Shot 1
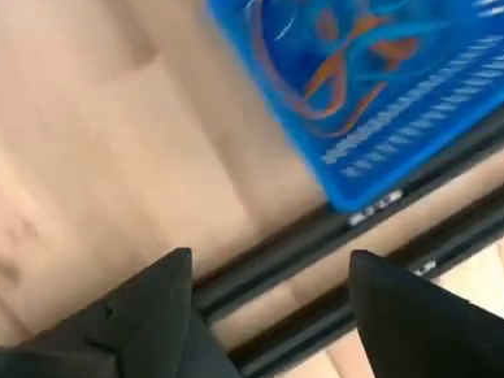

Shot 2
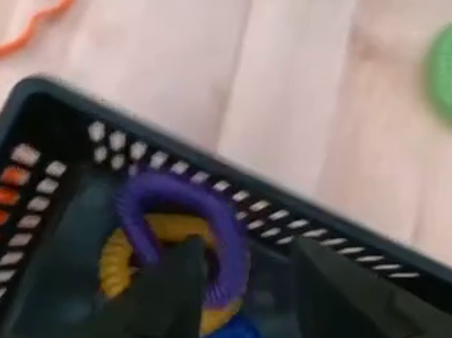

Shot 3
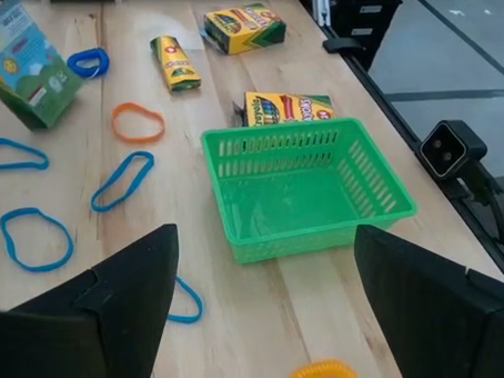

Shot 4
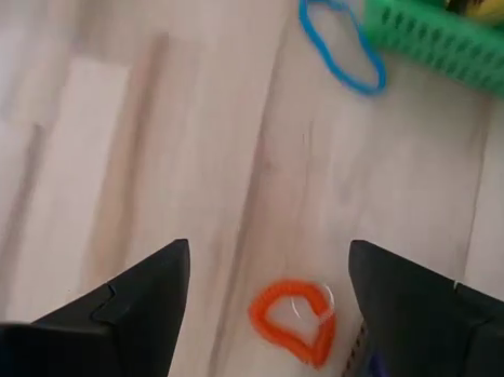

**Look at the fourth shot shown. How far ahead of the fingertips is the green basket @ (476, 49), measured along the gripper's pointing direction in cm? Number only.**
9.1

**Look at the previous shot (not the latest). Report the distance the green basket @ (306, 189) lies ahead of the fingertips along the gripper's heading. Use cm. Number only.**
23.1

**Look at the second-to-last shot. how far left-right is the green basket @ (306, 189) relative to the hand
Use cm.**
right: 5.7

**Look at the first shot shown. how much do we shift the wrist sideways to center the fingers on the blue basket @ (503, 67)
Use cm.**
right: 12.2

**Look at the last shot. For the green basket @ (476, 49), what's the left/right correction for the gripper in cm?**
right: 10.7

